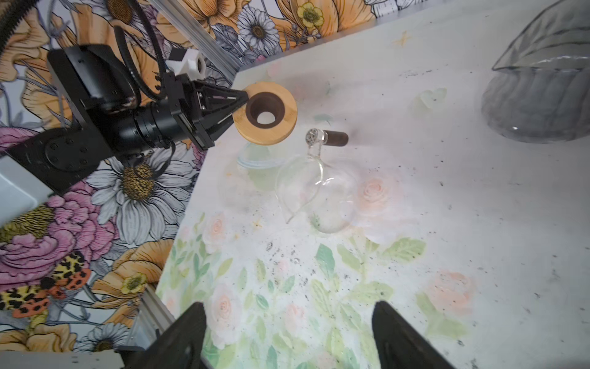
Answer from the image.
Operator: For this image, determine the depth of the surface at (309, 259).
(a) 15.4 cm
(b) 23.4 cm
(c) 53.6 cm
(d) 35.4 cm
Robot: d
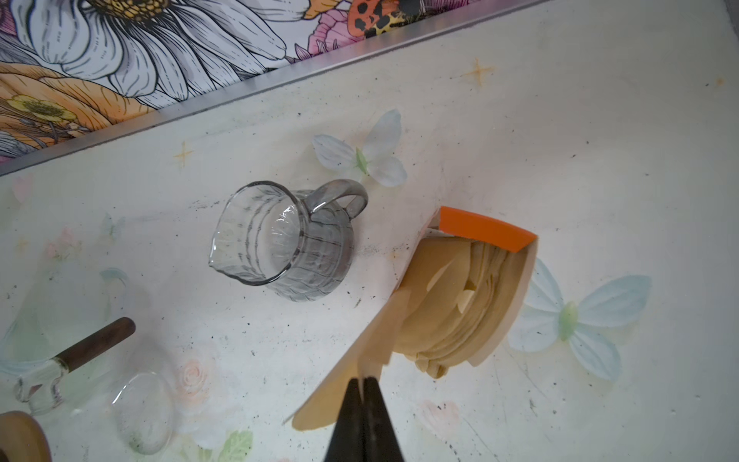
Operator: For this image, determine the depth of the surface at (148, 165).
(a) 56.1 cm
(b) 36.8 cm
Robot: b
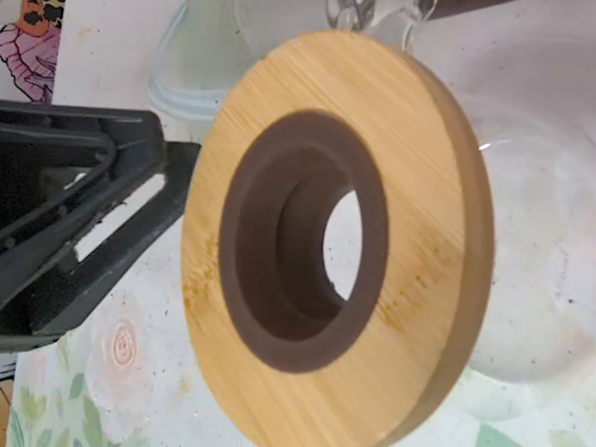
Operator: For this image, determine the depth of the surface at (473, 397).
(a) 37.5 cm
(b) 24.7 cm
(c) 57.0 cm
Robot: b
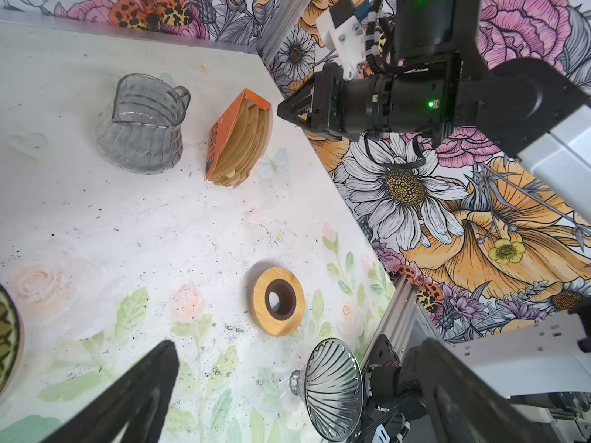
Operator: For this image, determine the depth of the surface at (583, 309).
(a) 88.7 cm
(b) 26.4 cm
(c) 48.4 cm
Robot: b
